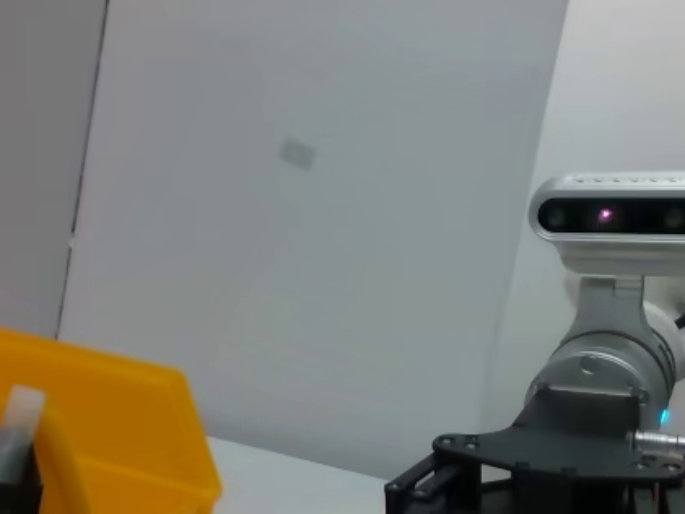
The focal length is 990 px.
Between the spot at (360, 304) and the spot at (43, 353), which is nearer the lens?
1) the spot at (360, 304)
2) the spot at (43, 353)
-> 2
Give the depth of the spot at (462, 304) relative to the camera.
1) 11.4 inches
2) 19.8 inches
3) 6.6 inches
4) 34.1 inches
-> 4
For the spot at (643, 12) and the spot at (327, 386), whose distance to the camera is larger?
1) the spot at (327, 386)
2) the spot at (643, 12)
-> 2
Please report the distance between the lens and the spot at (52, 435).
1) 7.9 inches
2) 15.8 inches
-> 2
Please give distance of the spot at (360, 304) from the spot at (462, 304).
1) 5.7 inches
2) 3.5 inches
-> 2
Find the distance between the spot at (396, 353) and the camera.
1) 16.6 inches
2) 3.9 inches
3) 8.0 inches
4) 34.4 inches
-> 4
